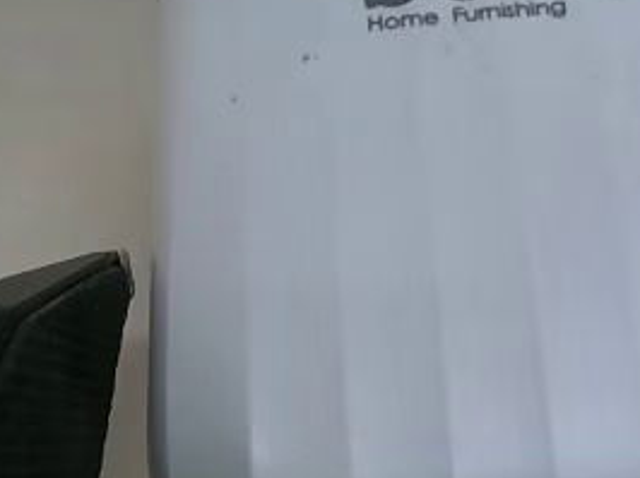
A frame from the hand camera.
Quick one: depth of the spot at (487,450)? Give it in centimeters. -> 7.0 centimeters
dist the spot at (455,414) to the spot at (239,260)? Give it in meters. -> 0.023 meters
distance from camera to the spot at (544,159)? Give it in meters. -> 0.081 meters
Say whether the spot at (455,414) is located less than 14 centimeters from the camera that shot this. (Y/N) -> Y
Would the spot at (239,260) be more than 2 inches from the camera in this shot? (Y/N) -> Y
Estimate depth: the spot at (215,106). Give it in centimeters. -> 8.9 centimeters
